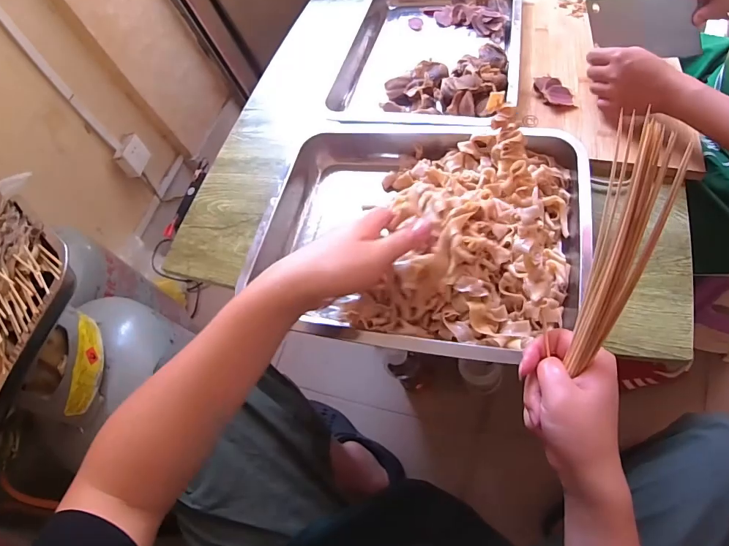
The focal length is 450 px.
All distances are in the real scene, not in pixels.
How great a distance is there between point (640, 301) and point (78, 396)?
25.88 inches

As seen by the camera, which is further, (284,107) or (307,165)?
(284,107)

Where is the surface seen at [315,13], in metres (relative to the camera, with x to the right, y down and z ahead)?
(-0.087, -0.483, 0.735)

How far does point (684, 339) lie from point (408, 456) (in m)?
0.670

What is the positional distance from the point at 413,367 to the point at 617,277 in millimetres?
577

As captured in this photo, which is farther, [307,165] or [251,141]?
[251,141]

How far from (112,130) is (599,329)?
3.854 feet

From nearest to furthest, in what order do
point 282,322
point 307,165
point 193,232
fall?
point 282,322
point 307,165
point 193,232

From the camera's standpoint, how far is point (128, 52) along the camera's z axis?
976 millimetres

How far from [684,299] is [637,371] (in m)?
0.457

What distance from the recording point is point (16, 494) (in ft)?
1.414

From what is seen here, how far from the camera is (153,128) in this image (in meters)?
1.130

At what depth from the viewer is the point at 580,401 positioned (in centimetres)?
28.8

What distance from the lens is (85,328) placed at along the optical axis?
518 millimetres

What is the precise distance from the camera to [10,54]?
683mm

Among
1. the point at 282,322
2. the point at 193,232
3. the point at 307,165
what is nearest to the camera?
the point at 282,322

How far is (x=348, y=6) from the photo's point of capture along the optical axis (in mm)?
714

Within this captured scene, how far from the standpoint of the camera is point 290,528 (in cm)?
46.1

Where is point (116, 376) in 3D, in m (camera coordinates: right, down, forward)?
(-0.332, 0.151, 0.537)

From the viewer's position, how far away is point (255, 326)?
1.108ft

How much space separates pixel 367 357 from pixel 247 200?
0.692m

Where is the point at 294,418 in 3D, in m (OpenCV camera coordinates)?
(-0.084, 0.182, 0.533)
